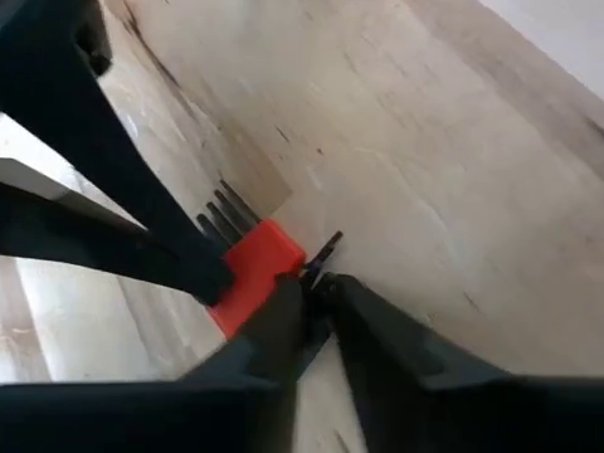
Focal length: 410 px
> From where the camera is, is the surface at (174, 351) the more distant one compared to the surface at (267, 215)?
Yep.
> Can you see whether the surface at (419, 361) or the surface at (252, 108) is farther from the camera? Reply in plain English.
The more distant is the surface at (252, 108).
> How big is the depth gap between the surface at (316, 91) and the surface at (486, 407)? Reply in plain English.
Looks like 61 millimetres.
